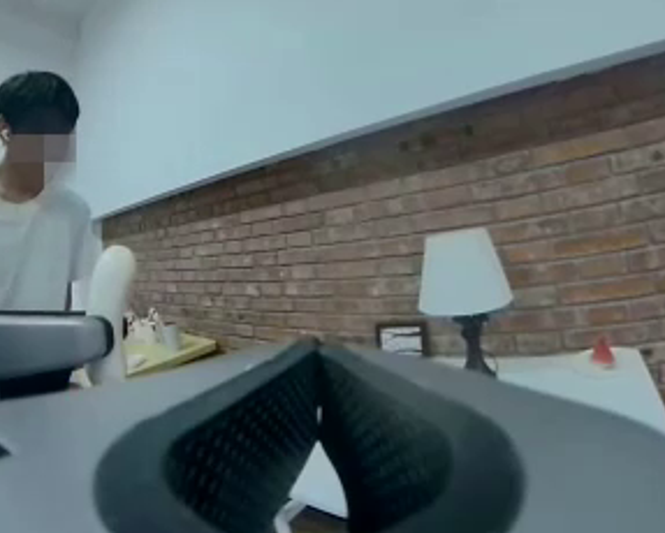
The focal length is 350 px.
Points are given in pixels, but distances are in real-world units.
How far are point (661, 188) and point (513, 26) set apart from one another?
0.526 m

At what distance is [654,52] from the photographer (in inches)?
19.76

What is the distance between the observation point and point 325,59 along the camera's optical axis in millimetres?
896

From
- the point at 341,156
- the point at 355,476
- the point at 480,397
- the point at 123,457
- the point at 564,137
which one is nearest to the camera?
the point at 123,457

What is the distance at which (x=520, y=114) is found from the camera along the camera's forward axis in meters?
0.773

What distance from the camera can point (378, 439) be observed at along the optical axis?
9.2cm

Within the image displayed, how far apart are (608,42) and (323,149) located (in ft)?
2.839

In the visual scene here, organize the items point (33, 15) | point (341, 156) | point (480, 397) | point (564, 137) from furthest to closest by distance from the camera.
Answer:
point (33, 15), point (341, 156), point (564, 137), point (480, 397)

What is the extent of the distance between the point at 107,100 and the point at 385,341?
77.94 inches

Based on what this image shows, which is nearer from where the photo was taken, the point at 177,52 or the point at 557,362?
the point at 557,362

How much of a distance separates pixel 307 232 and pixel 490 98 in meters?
0.720

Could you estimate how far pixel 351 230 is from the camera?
110.3 centimetres

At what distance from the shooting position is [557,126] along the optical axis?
0.731 m

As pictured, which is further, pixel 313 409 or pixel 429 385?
pixel 313 409

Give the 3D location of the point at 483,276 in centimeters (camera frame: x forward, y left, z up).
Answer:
(71.8, -31.6, -3.1)

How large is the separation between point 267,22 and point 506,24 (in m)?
0.787

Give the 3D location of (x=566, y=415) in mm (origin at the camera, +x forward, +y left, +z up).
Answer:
(69, -50, -35)

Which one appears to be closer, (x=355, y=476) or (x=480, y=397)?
(x=480, y=397)

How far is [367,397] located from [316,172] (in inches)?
43.56

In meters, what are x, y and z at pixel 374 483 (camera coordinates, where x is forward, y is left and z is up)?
(0.095, -0.011, -0.061)

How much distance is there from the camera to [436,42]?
2.364 feet

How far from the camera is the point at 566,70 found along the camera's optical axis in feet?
1.975

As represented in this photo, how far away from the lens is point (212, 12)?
3.711ft
